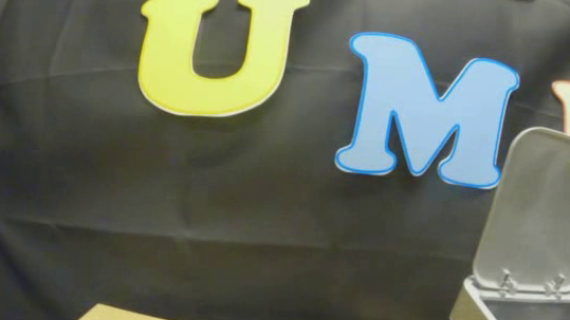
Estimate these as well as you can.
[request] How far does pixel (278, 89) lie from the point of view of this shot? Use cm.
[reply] Roughly 65.9 centimetres
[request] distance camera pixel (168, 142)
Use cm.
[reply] Roughly 66.1 centimetres
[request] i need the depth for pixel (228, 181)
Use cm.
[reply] Roughly 65.8 centimetres
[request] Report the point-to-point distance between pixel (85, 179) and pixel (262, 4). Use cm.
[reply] Roughly 57.3 centimetres
